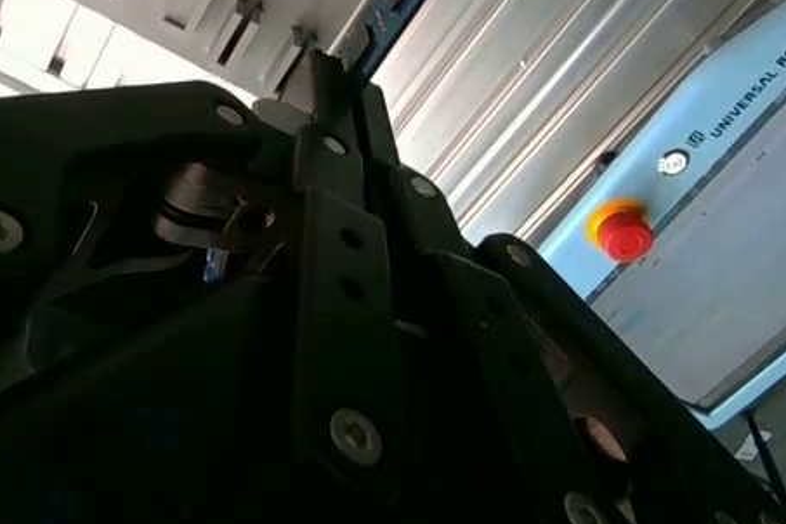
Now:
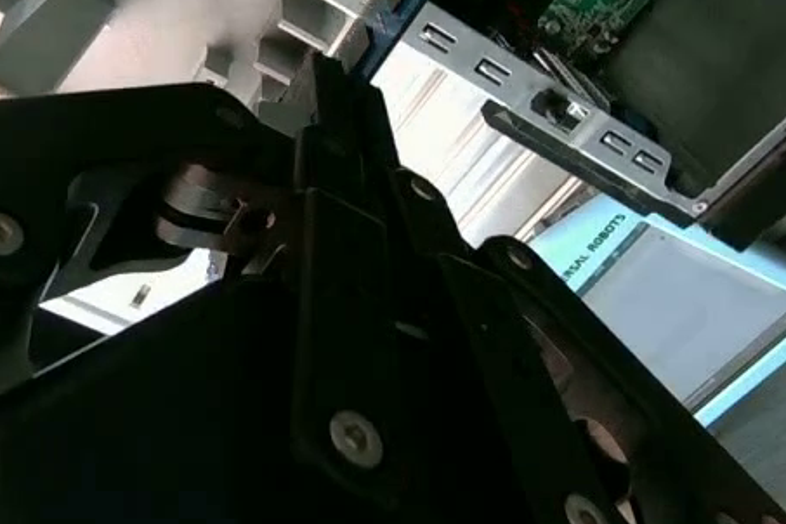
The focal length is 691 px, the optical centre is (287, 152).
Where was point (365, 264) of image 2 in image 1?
on the gripper
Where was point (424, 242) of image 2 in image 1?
on the gripper
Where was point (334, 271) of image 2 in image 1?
on the gripper
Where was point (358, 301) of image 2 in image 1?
on the gripper
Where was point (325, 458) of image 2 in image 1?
on the gripper
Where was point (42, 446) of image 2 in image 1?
on the gripper
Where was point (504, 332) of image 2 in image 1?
on the gripper
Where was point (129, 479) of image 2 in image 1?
on the gripper
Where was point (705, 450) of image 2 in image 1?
on the gripper
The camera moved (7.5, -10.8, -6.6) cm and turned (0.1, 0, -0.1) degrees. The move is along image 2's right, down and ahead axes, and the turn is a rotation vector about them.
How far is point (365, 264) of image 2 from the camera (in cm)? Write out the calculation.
In image 1: it moves with the camera, so can't triangulate
Depth by eye ≈ 9.3 cm
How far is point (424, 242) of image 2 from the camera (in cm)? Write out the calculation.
In image 1: it moves with the camera, so can't triangulate
Depth by eye ≈ 11.5 cm
